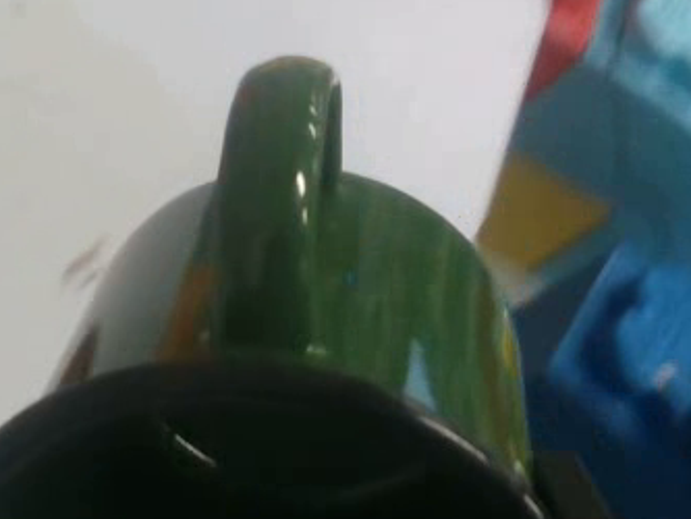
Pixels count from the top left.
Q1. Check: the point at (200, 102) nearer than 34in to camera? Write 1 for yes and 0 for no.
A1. 1

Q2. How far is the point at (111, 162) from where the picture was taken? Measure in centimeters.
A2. 48.1cm.

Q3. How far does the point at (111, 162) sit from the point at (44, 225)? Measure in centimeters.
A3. About 4.0cm, straight-line.

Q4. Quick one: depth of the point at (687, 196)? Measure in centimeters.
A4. It's about 137.8cm away.

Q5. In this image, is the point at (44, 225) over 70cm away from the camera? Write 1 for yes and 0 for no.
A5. 0

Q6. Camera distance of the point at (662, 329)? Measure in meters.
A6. Its depth is about 1.282m.

